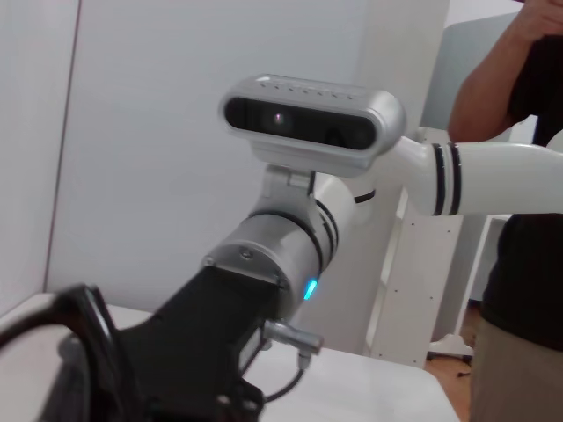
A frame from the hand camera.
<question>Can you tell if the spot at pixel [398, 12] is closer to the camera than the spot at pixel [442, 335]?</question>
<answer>Yep</answer>
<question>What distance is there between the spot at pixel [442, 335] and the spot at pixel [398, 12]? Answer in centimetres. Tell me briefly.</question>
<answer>About 173.9 cm, straight-line.</answer>
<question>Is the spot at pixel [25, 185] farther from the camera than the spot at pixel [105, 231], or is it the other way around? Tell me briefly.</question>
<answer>the spot at pixel [105, 231]</answer>
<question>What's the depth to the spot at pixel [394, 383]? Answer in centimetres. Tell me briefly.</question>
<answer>That's 72.0 cm.</answer>
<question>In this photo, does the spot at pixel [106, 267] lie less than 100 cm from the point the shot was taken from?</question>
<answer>Yep</answer>
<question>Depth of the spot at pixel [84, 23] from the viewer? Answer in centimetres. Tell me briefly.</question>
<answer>Roughly 72.5 cm.</answer>
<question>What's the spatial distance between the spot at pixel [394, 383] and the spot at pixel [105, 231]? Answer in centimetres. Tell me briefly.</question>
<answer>I get 45.6 cm.</answer>
